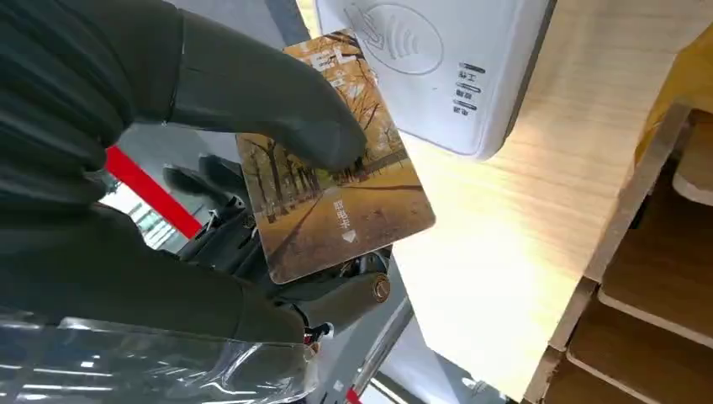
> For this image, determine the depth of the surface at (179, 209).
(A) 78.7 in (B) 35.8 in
(B)
